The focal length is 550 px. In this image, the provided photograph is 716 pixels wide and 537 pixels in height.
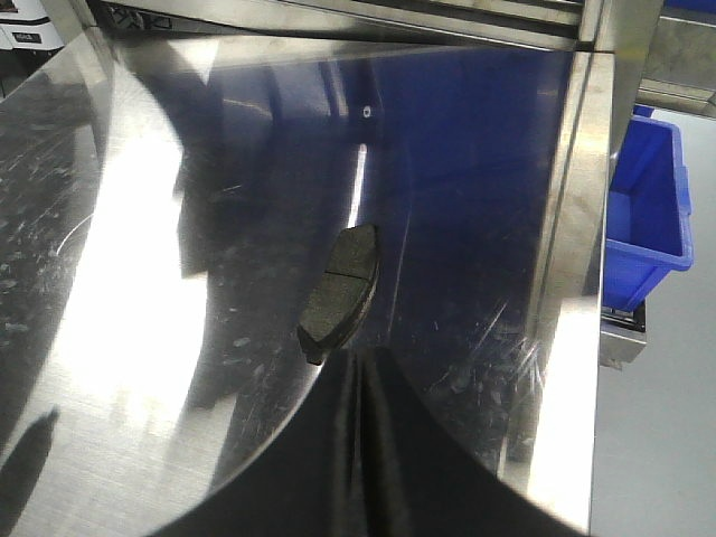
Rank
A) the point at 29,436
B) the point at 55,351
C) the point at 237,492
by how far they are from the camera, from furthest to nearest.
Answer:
the point at 55,351, the point at 29,436, the point at 237,492

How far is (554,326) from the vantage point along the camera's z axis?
0.338 m

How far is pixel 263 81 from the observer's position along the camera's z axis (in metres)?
0.560

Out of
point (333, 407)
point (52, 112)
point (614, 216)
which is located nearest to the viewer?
point (333, 407)

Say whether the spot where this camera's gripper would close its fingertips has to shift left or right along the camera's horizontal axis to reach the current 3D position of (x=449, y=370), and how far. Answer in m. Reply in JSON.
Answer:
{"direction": "right", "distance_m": 0.054}

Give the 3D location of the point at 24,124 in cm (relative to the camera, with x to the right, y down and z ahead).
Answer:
(-33.6, -12.8, 55.7)

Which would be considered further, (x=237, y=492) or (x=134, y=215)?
(x=134, y=215)

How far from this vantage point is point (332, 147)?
47.7cm

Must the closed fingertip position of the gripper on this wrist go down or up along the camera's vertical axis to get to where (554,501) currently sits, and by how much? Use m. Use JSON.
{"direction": "down", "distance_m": 0.094}

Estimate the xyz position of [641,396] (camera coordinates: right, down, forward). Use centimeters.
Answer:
(56.3, 28.9, 110.5)

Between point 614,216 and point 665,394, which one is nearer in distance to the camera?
point 665,394

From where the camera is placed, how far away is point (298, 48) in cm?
59.5

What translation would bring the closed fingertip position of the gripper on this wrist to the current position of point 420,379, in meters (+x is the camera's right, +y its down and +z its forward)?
(0.036, 0.046, 0.205)

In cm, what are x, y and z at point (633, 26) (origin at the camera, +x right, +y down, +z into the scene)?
(24.7, -20.2, 49.7)

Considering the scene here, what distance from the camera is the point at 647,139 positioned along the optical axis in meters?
1.176

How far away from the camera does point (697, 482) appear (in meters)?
1.001

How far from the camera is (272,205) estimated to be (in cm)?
43.7

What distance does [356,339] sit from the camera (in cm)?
34.6

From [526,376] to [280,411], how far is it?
144 mm

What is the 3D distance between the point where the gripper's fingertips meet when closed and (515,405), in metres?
0.214

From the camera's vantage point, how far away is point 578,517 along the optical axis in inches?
10.53

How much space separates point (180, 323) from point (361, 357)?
0.285 meters

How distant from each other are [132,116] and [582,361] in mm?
461

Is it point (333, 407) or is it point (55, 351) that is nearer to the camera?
point (333, 407)

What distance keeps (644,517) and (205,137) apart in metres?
0.985

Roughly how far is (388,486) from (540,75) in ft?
1.660

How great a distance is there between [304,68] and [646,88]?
1.197ft
